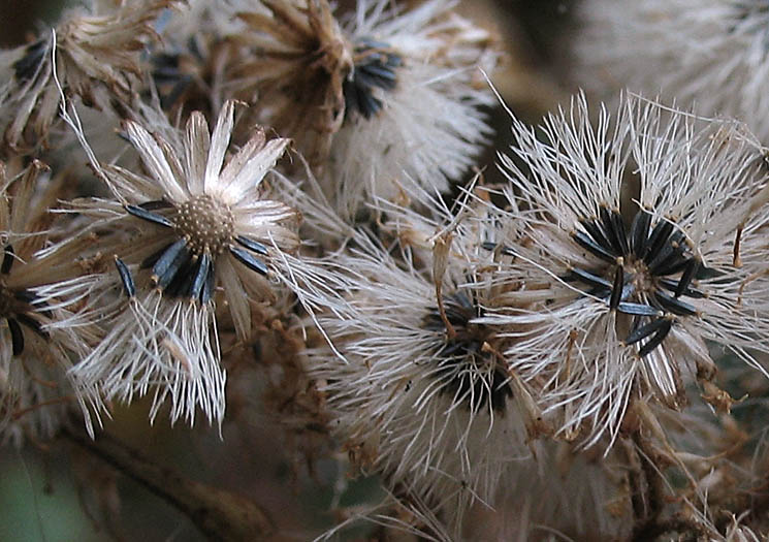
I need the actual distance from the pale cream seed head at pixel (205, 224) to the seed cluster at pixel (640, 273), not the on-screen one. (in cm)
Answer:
A string stretched from the pale cream seed head at pixel (205, 224) to the seed cluster at pixel (640, 273) would measure 2.7 centimeters.
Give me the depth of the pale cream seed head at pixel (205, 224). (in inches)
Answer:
Measured from the camera, the pale cream seed head at pixel (205, 224) is 3.6 inches away.
